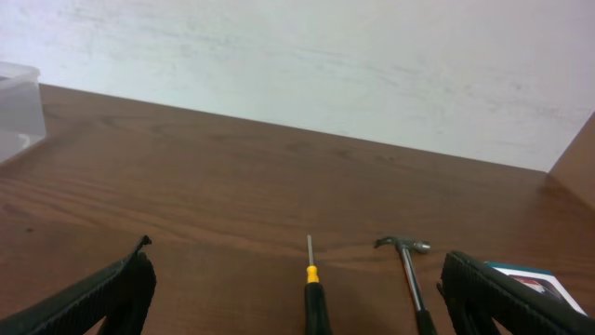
### What translation of the gripper, in its own frame, lands the fingertips on the screwdriver at x=317, y=316? In cm, please.
right by 1.8 / down by 14.5 / forward by 10.2

